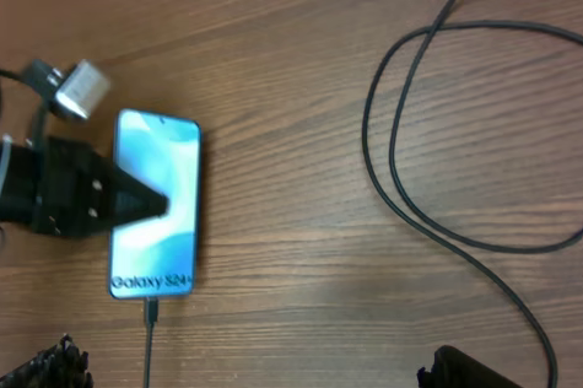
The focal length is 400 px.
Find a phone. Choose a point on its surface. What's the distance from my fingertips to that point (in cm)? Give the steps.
Where the fingertips would meet: at (263, 365), depth ~ 9.5 cm
Phone: at (157, 139), depth ~ 33.3 cm
Forward = object depth - fingertip depth = 33.3 - 9.5 = 23.8 cm
Right of the fingertips ~ -8.9 cm
Down from the fingertips ~ -10.2 cm
Distance = sqrt(forward**2 + right**2 + down**2) = sqrt(23.8**2 + (-8.9)**2 + (-10.2)**2) = 27.4 cm
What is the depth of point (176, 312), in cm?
40.2
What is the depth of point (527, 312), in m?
0.321
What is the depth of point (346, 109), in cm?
36.7
